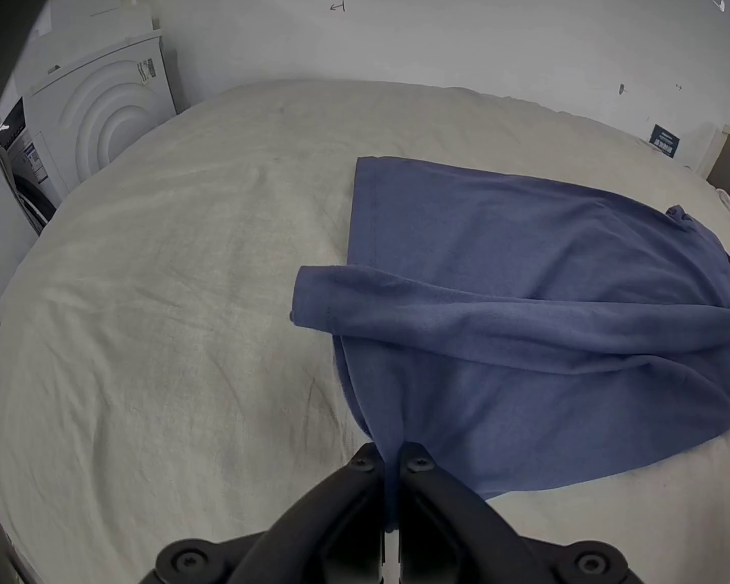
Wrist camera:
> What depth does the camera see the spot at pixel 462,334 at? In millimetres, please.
150 mm.
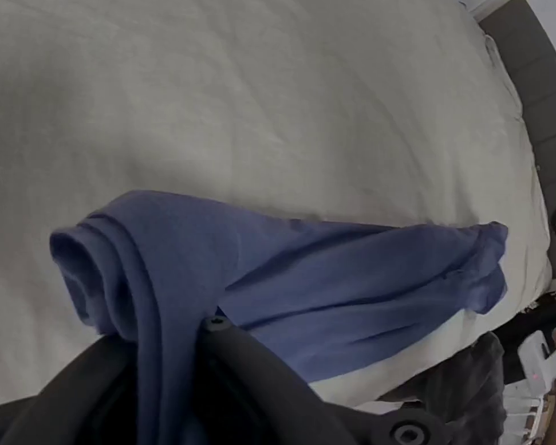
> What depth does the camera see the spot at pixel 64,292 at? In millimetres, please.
159 mm.
